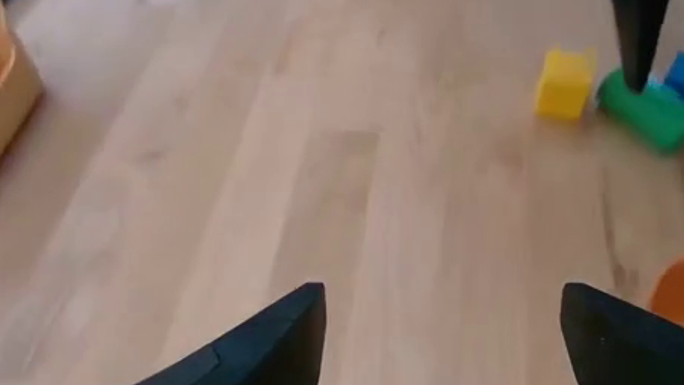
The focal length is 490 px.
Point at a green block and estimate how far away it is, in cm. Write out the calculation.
Location: (660, 118)
Opposite edges: (633, 128), (665, 87)
Size in the image = sqrt((665 - 633)**2 + (128 - 87)**2) = 52 px
Actual size ~ 3.0 cm
Depth = focal length * actual size / size in the image = 490 * 3.0 / 52 = 28.3 cm
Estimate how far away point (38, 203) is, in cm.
30.1
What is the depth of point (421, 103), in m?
0.339
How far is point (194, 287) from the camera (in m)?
0.268
